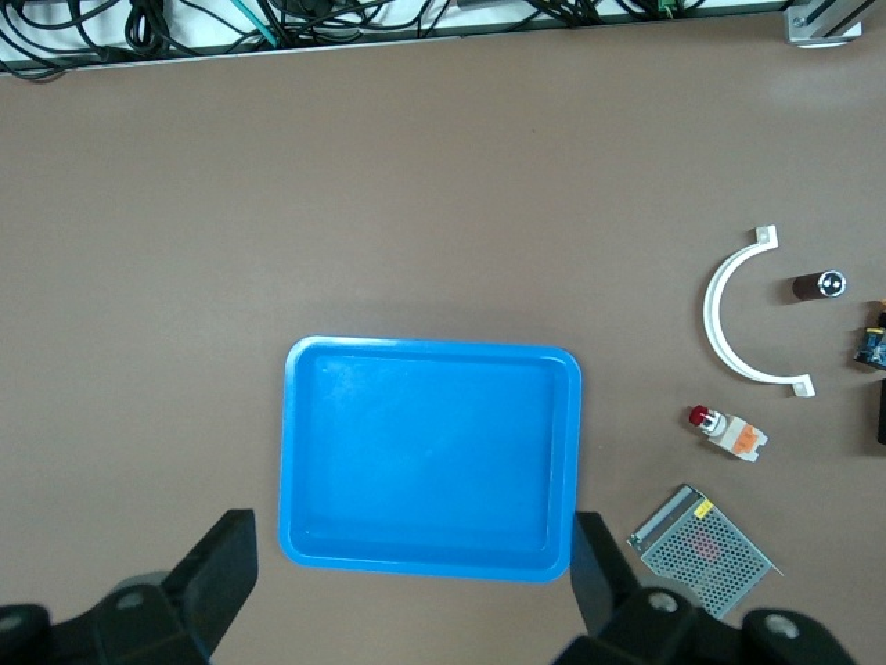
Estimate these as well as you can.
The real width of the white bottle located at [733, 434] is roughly 3.7 centimetres.
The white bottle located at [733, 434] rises 2.6 centimetres from the table.
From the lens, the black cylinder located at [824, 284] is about 57.4 centimetres away.
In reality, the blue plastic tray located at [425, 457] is 33.4 centimetres wide.
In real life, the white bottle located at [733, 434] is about 8.0 centimetres long.
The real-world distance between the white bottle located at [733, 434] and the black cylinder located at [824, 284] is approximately 18.8 centimetres.
